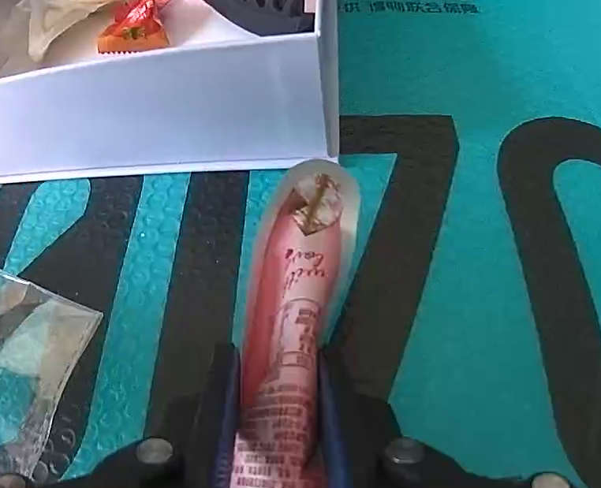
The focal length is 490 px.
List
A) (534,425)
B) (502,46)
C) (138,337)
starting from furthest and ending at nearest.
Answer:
(502,46) → (138,337) → (534,425)

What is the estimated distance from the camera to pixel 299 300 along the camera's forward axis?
129mm

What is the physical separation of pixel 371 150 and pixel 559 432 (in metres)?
0.120

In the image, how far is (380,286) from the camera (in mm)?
150

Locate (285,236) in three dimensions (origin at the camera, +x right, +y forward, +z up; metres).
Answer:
(-0.004, 0.140, 0.002)

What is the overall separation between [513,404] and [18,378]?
6.15 inches

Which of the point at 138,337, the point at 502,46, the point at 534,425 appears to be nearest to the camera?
the point at 534,425

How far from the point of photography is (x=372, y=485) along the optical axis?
0.250 ft

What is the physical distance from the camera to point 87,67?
141 mm

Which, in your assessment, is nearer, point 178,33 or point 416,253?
point 416,253

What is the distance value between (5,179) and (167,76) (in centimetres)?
10.6

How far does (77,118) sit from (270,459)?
13.4 cm

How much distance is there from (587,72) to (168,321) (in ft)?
0.729

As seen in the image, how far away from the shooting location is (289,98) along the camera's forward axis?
0.500ft

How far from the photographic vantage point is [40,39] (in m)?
0.221

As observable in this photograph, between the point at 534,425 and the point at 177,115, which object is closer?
the point at 534,425

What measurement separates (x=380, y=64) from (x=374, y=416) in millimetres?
168

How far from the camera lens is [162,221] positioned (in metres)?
0.172

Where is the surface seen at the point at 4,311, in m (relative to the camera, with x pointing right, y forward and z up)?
(-0.109, 0.155, -0.026)

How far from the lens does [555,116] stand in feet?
0.613

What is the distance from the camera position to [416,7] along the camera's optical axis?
23.9 cm

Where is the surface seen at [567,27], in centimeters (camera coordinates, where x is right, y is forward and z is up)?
(15.1, 22.4, 11.9)
